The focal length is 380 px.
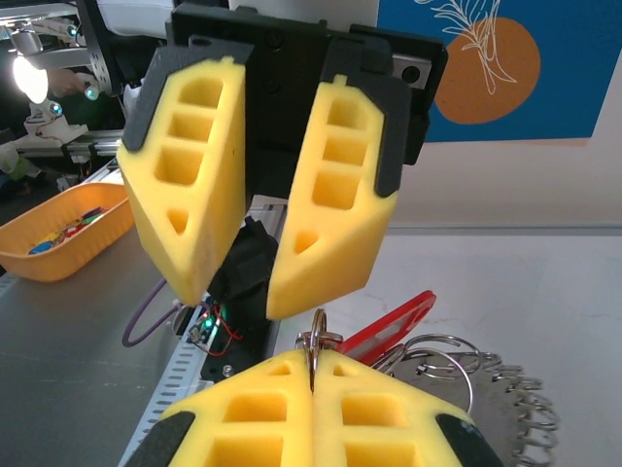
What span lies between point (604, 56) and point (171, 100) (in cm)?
71.0

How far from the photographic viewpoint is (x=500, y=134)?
65.0cm

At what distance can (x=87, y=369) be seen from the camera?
476 mm

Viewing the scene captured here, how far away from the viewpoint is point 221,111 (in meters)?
0.097

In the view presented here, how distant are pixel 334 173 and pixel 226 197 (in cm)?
3.3

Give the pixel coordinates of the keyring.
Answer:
(498, 385)

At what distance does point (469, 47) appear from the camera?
22.83 inches

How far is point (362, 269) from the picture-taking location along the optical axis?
0.096 meters

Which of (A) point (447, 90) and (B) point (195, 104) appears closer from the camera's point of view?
(B) point (195, 104)

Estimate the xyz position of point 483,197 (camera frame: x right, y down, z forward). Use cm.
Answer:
(33.2, -6.8, 72.3)

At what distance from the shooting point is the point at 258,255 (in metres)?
0.434

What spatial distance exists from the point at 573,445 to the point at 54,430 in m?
0.531

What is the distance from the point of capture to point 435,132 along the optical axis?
661mm

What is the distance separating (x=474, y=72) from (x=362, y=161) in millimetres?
606

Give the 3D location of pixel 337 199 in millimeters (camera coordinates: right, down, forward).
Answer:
(7, -8, 96)

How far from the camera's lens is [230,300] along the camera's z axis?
0.456 meters

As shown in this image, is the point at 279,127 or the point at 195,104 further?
the point at 279,127

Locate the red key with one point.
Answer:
(390, 325)

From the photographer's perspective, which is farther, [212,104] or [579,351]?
[579,351]
